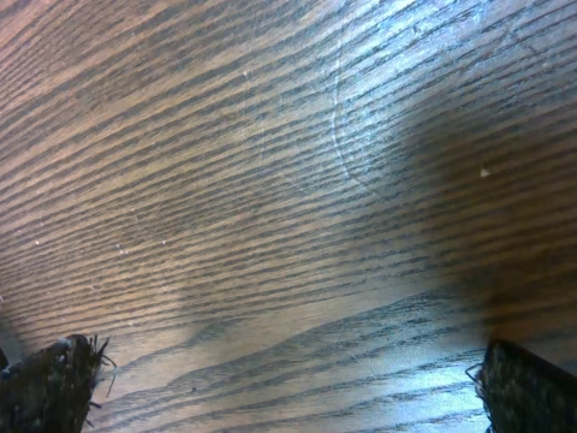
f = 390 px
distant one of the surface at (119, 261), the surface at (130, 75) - the surface at (119, 261)
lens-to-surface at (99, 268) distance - 5.6in
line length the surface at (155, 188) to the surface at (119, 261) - 1.3in
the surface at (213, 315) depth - 5.0in
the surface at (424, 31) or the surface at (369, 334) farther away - the surface at (369, 334)
